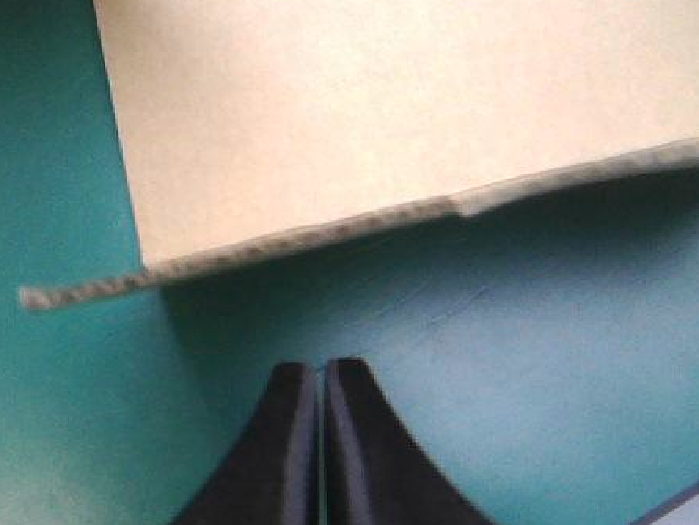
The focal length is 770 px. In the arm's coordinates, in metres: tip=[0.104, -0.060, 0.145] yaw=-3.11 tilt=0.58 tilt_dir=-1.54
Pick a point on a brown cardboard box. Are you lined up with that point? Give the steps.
Brown cardboard box: pixel (347, 55)
Going straight down, the gripper lands at: (320, 406)
Gap right in the image ≈ 0.010 m
Gap up in the image ≈ 0.095 m
Image right, in the arm's axes = (cos(yaw), sin(yaw)) = (cos(-3.11), sin(-3.11)) = (-1.000, -0.032)
Image up, in the arm's axes = (-sin(yaw), cos(yaw)) = (0.032, -1.000)
Move = gap right × image right + gap up × image up = 0.010 × (-1.000, -0.032) + 0.095 × (0.032, -1.000) = (-0.007, -0.095) m
Goal = tip + move = (0.104, -0.060) + (-0.007, -0.095) = (0.097, -0.155) m
Distance to move = √((-0.007)² + (-0.095)²) = 0.095 m
Lined up (within 0.02 m)? 0.095 ≥ 0.02, so no
